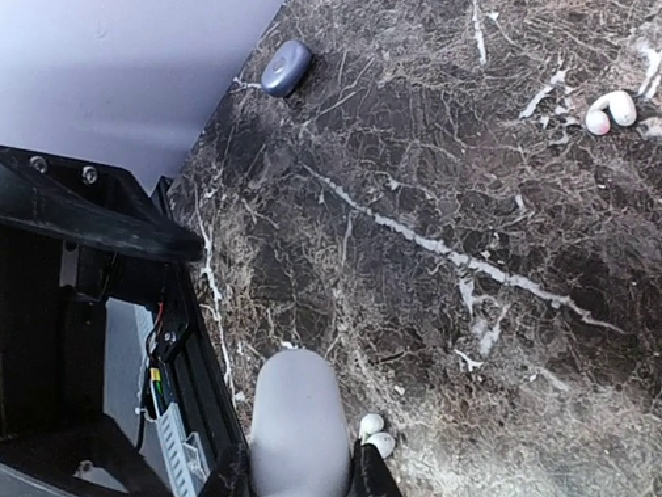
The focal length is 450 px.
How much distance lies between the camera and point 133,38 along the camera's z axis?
1.676 ft

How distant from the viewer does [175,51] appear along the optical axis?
546 millimetres

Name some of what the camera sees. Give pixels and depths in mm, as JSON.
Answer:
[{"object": "white charging case", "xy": [300, 405], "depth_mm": 99}]

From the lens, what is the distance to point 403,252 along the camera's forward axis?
0.27 meters

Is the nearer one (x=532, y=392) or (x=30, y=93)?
(x=532, y=392)

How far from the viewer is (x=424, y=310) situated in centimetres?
25.0

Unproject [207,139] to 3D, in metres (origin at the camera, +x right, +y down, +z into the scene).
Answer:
(-0.159, -0.142, 0.557)

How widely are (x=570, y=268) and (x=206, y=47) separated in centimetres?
54.8

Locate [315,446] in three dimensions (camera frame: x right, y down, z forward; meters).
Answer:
(-0.003, 0.041, 0.088)

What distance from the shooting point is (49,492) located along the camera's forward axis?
0.341 feet

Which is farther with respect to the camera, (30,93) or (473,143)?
(30,93)

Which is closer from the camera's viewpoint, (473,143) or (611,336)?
(611,336)

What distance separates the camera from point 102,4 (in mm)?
468

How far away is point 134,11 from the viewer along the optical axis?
491 mm

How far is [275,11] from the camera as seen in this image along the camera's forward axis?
1.880 ft

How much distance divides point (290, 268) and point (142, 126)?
386 mm

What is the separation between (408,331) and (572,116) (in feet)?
0.49

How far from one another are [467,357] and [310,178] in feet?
0.67
